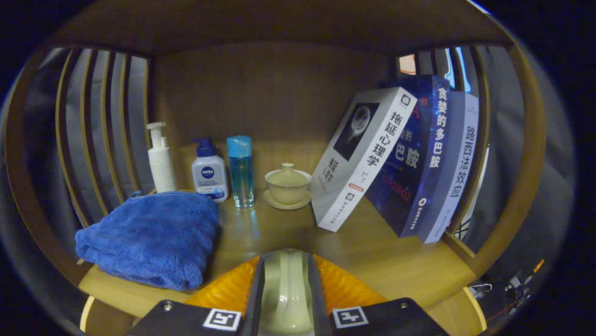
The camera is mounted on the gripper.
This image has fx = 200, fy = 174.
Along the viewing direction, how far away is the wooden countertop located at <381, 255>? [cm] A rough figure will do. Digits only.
22
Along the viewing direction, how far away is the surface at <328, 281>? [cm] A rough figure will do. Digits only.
10
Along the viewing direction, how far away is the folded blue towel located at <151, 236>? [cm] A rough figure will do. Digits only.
16
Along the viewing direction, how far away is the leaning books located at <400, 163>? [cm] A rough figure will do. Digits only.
27
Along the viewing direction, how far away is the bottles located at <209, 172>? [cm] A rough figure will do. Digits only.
33
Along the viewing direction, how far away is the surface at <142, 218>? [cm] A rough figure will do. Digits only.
19
